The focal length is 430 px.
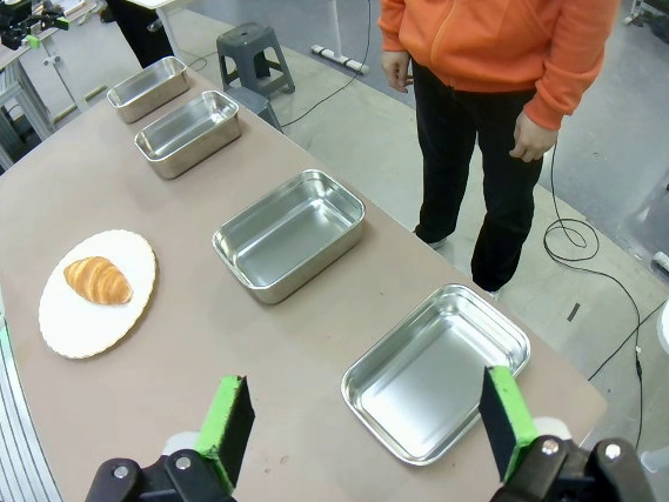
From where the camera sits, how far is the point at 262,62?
7.322ft

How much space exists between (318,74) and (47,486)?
2.382 metres

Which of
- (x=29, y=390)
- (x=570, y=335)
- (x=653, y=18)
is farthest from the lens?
(x=653, y=18)

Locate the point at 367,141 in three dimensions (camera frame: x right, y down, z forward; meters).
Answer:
(0.155, -0.521, 1.970)

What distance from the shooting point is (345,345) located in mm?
490

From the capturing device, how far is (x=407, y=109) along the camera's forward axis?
2.075 meters

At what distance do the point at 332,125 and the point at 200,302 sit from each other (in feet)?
5.549

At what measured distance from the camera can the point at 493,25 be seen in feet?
1.958

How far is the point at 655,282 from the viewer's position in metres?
1.352

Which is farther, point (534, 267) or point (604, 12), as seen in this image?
point (534, 267)

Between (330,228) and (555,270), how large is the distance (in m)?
1.209

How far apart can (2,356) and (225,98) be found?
71.7 centimetres

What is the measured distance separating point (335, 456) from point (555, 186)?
165.3cm

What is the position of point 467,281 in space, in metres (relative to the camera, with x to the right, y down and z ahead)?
(0.167, 0.038, 0.514)

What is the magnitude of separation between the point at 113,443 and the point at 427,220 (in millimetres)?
1246

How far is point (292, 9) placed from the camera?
3.003 metres

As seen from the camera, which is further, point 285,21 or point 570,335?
point 285,21

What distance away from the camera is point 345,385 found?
42.2 cm

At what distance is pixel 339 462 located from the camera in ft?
1.345

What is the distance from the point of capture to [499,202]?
106.4cm

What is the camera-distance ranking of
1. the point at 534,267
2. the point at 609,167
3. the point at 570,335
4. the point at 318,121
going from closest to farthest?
the point at 570,335, the point at 534,267, the point at 609,167, the point at 318,121

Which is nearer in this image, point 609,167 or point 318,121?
point 609,167

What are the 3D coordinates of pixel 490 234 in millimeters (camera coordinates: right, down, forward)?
(464, -51, 1203)
